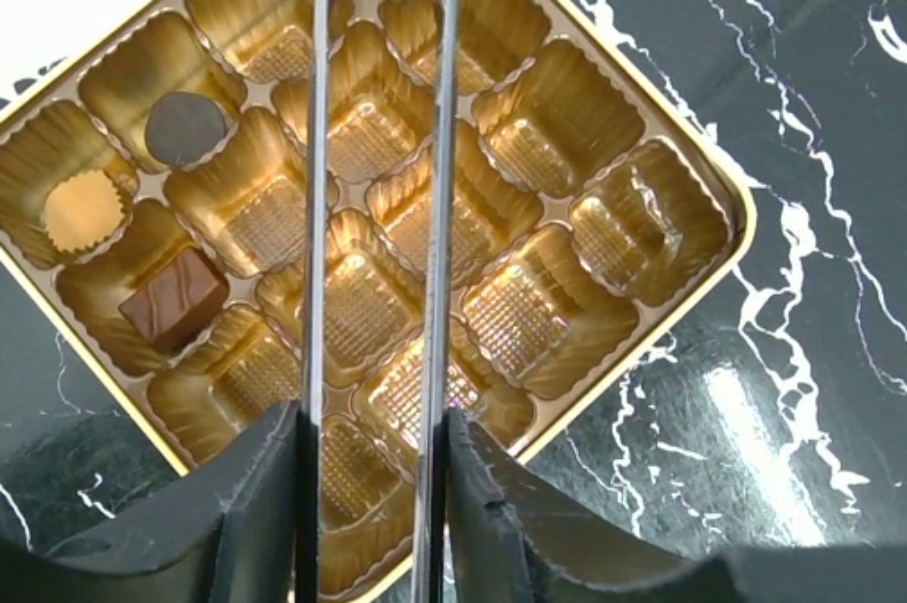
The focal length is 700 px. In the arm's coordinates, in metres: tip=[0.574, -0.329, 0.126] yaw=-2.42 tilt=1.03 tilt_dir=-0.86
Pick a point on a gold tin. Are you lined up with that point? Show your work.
Gold tin: pixel (602, 214)
Going straight down, the gripper lands at: (371, 440)
Offset right in the image: about 0.085 m
Offset up in the image: about 0.083 m
Image right, in the arm's axes = (cos(yaw), sin(yaw)) = (cos(-2.42), sin(-2.42)) = (-0.751, -0.661)
Image up, in the arm's axes = (-sin(yaw), cos(yaw)) = (0.661, -0.751)
Move = offset right * image right + offset up * image up = 0.085 * (-0.751, -0.661) + 0.083 * (0.661, -0.751) = (-0.009, -0.119) m
Target = tip + move = (0.574, -0.329) + (-0.009, -0.119) = (0.565, -0.448) m
Length of the move = sqrt((-0.009)^2 + (-0.119)^2) = 0.119 m
Lined up (within 0.02 m)? 0.119 >= 0.02, so no
